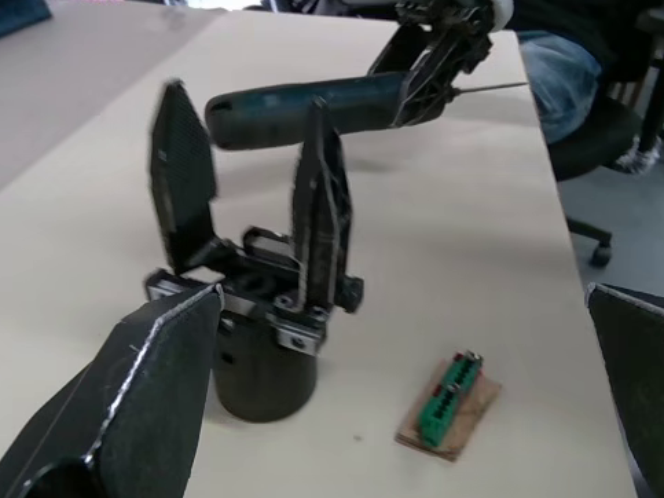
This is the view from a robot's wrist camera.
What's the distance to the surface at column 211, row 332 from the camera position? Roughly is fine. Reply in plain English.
The surface at column 211, row 332 lies at roughly 10 centimetres from the camera.
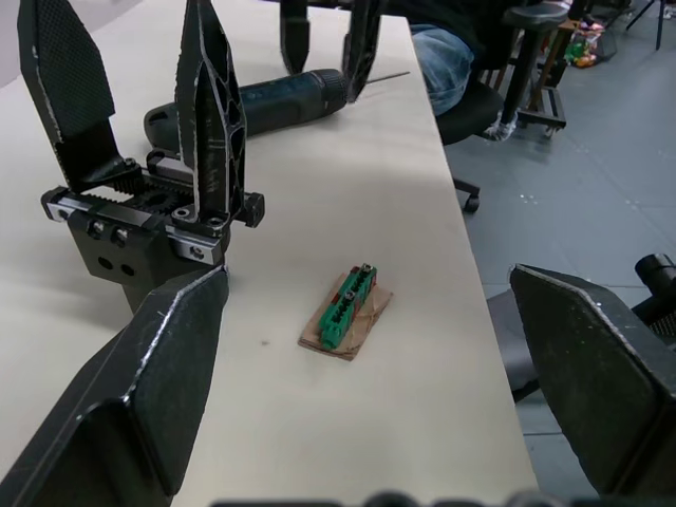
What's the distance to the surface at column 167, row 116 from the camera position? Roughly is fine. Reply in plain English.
The surface at column 167, row 116 lies at roughly 30 centimetres from the camera.
